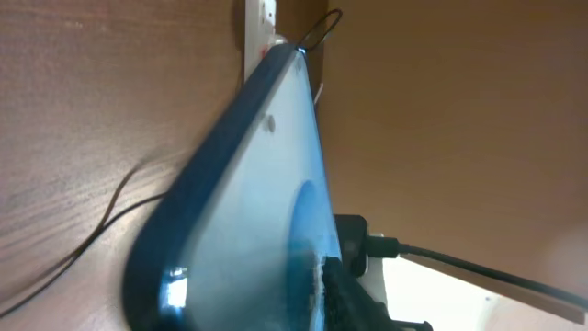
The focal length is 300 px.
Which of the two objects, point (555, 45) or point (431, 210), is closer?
point (555, 45)

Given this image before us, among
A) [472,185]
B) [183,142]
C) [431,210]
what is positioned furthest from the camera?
[431,210]

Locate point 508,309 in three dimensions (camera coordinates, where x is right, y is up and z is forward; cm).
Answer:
(156.0, -104.4, 215.0)

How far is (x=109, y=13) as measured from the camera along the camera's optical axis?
0.264 meters

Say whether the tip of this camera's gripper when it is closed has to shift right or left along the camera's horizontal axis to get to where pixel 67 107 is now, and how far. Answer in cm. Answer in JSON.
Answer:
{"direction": "left", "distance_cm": 19.0}

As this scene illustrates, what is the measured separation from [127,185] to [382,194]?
27.51 inches

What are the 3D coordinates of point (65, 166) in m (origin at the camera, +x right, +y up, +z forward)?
(-0.199, -0.001, 0.257)

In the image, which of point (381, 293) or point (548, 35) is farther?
point (548, 35)

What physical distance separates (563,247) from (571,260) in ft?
0.115

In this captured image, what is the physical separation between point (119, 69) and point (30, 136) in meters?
0.097

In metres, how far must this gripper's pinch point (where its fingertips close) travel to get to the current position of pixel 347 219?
0.132

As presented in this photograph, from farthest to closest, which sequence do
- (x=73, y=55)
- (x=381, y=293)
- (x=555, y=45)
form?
1. (x=555, y=45)
2. (x=73, y=55)
3. (x=381, y=293)

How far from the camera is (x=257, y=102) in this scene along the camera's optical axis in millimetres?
59

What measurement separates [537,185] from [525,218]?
88 millimetres

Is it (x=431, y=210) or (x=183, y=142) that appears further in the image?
(x=431, y=210)

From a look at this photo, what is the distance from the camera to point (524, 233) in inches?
28.54

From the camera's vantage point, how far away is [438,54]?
70.1 cm

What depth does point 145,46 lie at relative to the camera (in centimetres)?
30.6

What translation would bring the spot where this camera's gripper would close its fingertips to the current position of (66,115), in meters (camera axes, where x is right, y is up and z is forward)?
(-0.191, 0.076, 0.154)

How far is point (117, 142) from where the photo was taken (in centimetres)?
29.9

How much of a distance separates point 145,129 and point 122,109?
0.036m

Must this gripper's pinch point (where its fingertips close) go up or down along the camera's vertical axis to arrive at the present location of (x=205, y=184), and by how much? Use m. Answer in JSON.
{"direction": "up", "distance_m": 0.031}

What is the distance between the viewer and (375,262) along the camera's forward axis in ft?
0.700

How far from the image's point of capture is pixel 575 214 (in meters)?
0.668

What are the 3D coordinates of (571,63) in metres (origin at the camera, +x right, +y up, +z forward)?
(0.567, 0.209, 0.604)

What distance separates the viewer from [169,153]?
0.369 m

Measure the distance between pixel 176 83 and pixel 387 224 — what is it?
0.717m
